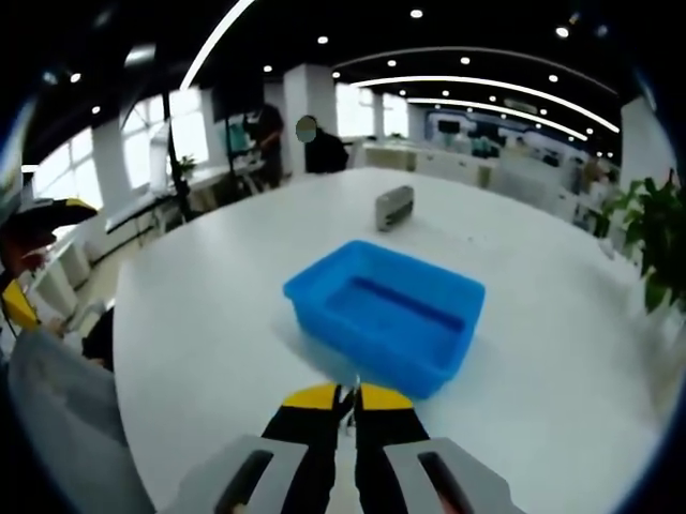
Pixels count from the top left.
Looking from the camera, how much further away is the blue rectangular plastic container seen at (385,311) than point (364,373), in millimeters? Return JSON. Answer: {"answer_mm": 60}
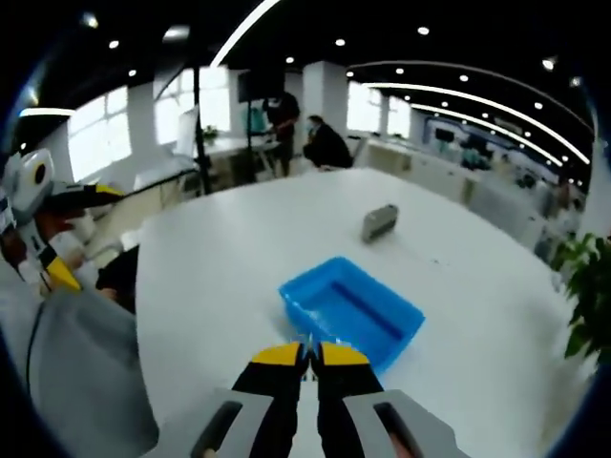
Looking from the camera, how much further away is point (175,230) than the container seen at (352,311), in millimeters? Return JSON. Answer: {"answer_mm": 179}
